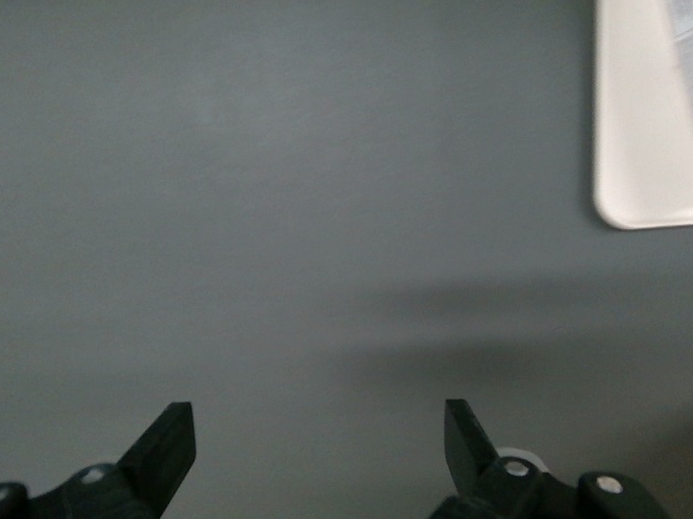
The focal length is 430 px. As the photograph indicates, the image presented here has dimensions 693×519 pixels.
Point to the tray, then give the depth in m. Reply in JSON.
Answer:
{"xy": [643, 139], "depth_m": 0.379}

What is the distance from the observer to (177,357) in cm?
43.4

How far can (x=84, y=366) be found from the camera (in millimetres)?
440

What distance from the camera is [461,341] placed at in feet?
1.370

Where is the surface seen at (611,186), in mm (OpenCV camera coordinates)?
(240, -66, 387)

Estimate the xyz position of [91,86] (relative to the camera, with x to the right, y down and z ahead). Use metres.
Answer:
(-0.234, -0.158, 0.394)

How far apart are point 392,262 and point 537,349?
16.6 centimetres

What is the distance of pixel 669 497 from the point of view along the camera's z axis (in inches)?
17.04

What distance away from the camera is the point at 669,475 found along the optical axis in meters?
0.429

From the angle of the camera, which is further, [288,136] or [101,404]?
[101,404]

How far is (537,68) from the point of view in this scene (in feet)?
1.228

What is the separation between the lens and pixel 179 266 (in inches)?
16.47

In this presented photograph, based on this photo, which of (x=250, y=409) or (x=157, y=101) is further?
(x=250, y=409)

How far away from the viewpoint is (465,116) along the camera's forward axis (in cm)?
38.4

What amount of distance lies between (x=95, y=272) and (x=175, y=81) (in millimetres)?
201

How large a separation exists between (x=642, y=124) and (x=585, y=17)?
0.105 m

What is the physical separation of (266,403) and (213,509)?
14.2 centimetres
